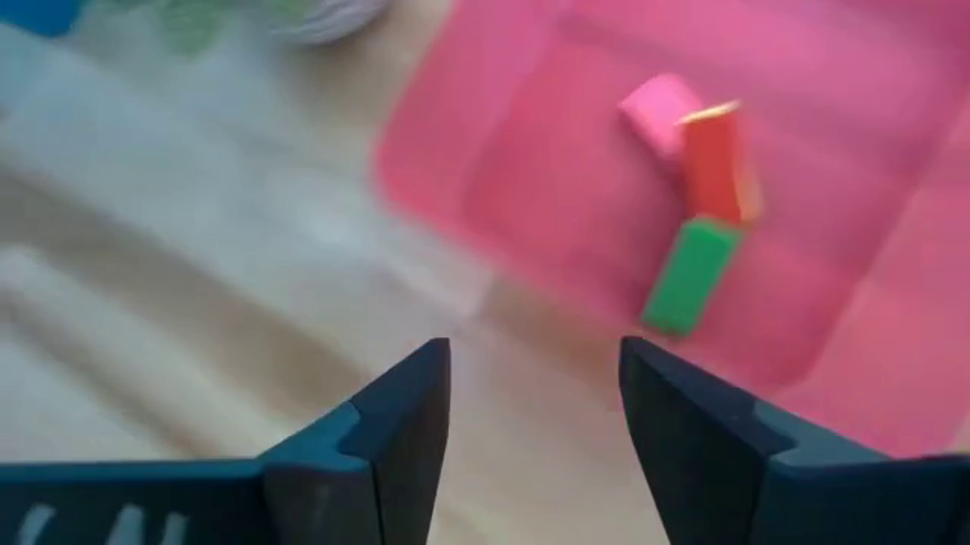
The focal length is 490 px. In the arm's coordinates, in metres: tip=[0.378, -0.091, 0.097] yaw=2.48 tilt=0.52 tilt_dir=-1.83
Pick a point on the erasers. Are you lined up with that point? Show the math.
Erasers: at (699, 159)
Going straight down, the gripper lands at: (573, 345)
Error right in the picture ~ 0.050 m
Error up in the picture ~ 0.072 m
Picture right, in the arm's axes = (cos(yaw), sin(yaw)) = (cos(2.48), sin(2.48)) = (-0.789, 0.614)
Picture up, in the arm's axes = (-sin(yaw), cos(yaw)) = (-0.614, -0.789)
Move = error right * picture right + error up * picture up = 0.050 * (-0.789, 0.614) + 0.072 * (-0.614, -0.789) = (-0.084, -0.026) m
Target = tip + move = (0.378, -0.091) + (-0.084, -0.026) = (0.294, -0.117) m
Distance to move = sqrt((-0.084)**2 + (-0.026)**2) = 0.088 m
Lined up (within 0.02 m)? 0.088 >= 0.02, so no
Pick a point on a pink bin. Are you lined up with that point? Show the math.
Pink bin: at (849, 91)
Going straight down, the gripper lands at: (573, 345)
Error right in the picture ~ 0.115 m
Error up in the picture ~ 0.106 m
Picture right, in the arm's axes = (cos(yaw), sin(yaw)) = (cos(2.48), sin(2.48)) = (-0.789, 0.614)
Picture up, in the arm's axes = (-sin(yaw), cos(yaw)) = (-0.614, -0.789)
Move = error right * picture right + error up * picture up = 0.115 * (-0.789, 0.614) + 0.106 * (-0.614, -0.789) = (-0.156, -0.013) m
Target = tip + move = (0.378, -0.091) + (-0.156, -0.013) = (0.222, -0.104) m
Distance to move = sqrt((-0.156)**2 + (-0.013)**2) = 0.157 m
Lined up (within 0.02 m)? 0.157 >= 0.02, so no
